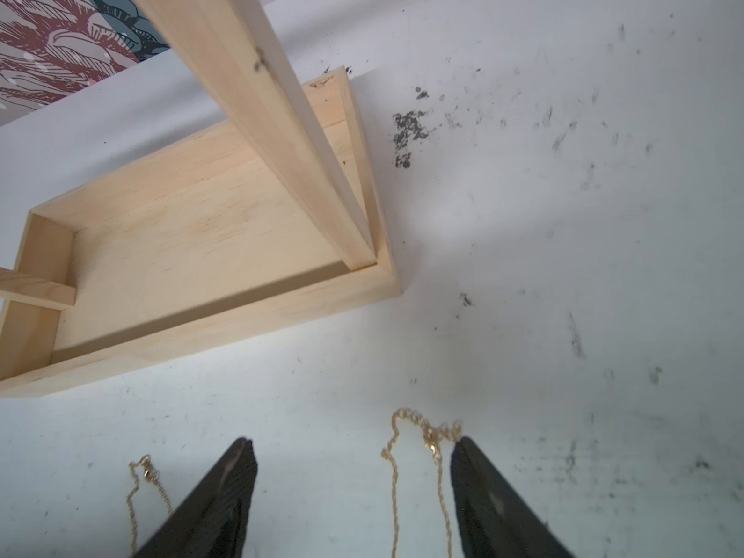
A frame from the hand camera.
[request] how much further does the gripper need to advance to be level with the wooden rod at (219, 32)
[reply] 1.2 centimetres.
[request] Is the target, the wooden rod at (219, 32), left or right of where the fingers are?
A: right
B: left
[reply] B
